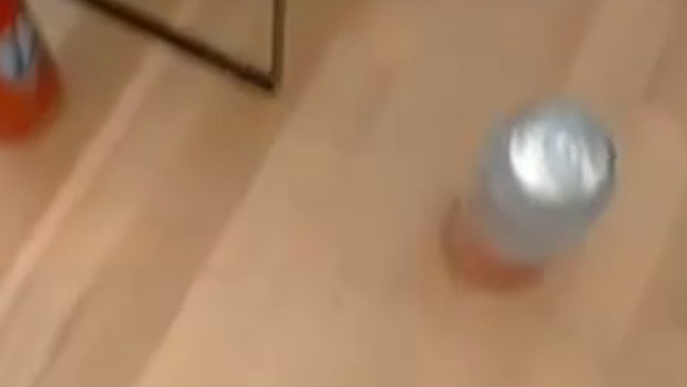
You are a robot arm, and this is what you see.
> Along the viewing direction, how far away is pixel 566,91? Tell me briefly.
Close to 0.546 metres.
> distance camera pixel 287,340
Answer in a sentence.
I'd estimate 0.474 metres.
> How far off is pixel 237,152 from whoever took this picture? Answer in a sentence.
It's roughly 0.510 metres from the lens.
> Okay, pixel 584,367 versus pixel 606,160: which one's closer to the camera? Tell me briefly.
Going with pixel 606,160.
